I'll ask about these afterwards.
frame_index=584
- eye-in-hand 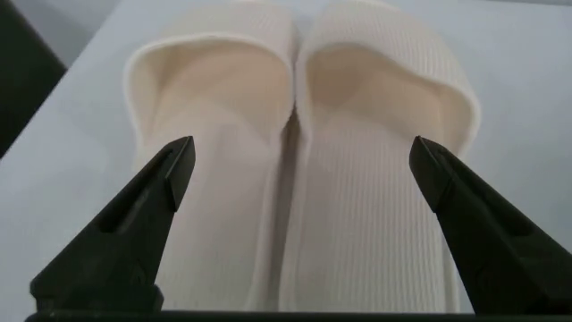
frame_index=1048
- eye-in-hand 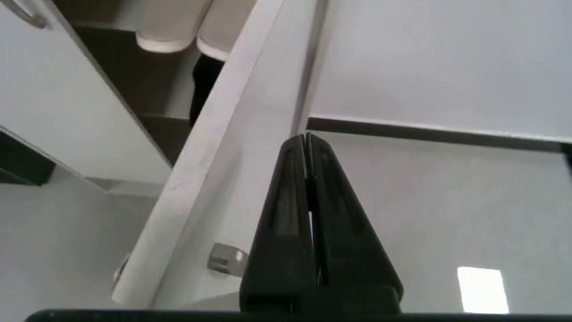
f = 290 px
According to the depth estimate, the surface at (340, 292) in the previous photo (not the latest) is 18 cm from the camera.
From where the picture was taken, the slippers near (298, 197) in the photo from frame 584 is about 22 cm away.
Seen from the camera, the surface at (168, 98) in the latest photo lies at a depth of 66 cm.
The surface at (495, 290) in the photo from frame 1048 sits 86 cm from the camera.
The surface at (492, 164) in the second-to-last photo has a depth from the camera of 22 cm.
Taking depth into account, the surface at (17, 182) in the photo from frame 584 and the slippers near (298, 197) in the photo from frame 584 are 23 cm apart.
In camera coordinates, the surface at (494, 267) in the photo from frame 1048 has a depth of 88 cm.
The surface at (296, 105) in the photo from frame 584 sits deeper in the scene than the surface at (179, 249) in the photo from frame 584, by 7 cm.
